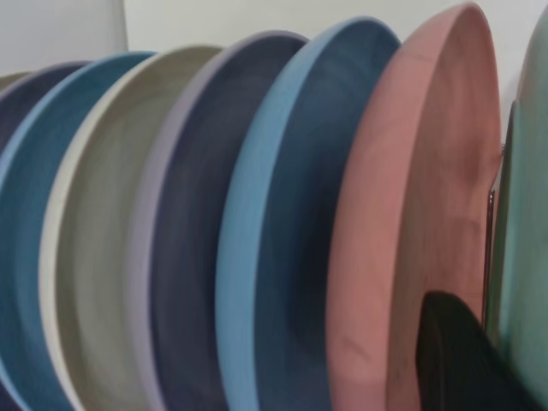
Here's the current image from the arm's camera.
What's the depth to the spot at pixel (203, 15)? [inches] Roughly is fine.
15
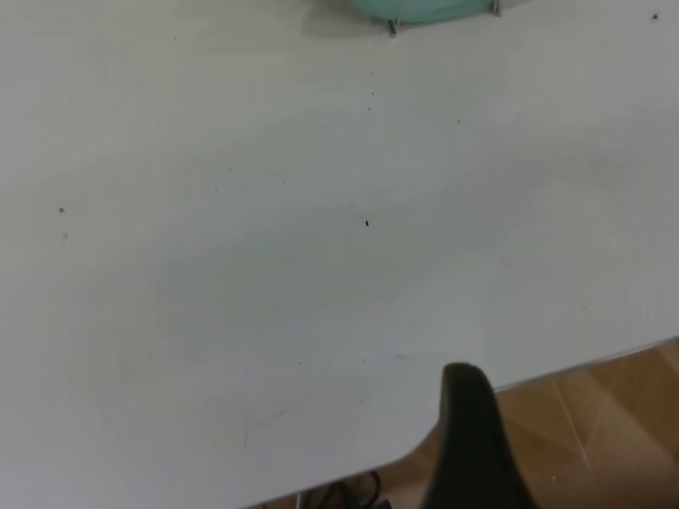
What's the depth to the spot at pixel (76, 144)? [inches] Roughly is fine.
19
